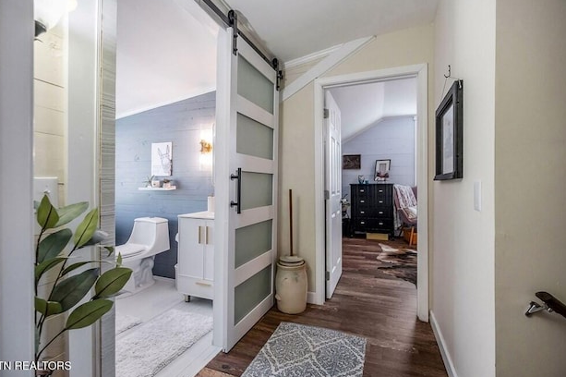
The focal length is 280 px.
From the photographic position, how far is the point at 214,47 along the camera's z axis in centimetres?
232

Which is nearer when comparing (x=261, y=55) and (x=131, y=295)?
(x=261, y=55)

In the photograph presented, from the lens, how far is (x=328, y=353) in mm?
1845

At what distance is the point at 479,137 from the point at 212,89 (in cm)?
263

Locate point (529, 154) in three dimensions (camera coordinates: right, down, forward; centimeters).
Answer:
(84, -12, 94)

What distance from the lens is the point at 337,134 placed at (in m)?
3.20

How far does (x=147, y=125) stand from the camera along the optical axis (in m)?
3.41

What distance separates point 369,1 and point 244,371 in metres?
2.54

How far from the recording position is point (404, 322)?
7.46ft

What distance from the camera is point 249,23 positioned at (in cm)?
205

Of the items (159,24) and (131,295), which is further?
(131,295)

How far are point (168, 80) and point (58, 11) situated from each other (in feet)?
7.04

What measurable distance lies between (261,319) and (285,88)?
211 cm

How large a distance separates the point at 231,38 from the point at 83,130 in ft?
4.10

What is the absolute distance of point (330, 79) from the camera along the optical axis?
252 centimetres

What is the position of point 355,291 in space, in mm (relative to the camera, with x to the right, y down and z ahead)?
(757, 1083, 2916)

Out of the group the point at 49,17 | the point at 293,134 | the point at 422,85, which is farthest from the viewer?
the point at 293,134

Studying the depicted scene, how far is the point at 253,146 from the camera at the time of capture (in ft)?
7.25

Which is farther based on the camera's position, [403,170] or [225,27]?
[403,170]

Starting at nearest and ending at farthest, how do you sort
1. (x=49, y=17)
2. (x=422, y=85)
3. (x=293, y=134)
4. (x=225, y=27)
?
(x=49, y=17), (x=225, y=27), (x=422, y=85), (x=293, y=134)

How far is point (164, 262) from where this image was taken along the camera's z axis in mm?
3223

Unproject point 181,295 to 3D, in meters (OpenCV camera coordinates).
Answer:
(-1.04, 1.09, 2.81)

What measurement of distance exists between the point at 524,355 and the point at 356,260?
3.24 metres
